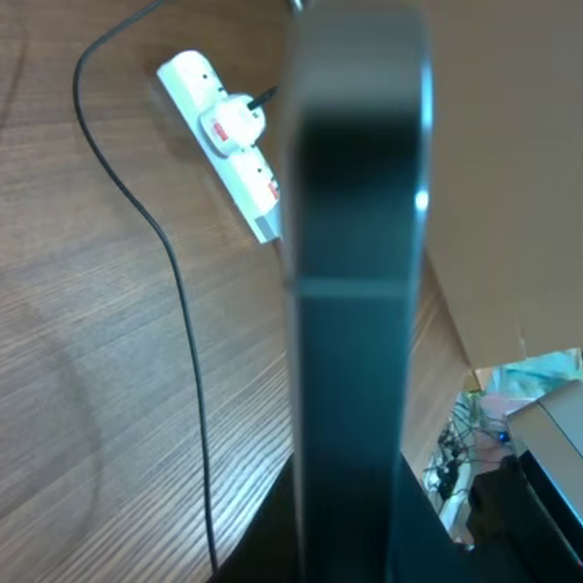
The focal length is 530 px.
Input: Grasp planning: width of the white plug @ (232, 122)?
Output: Roughly 2.5 inches.
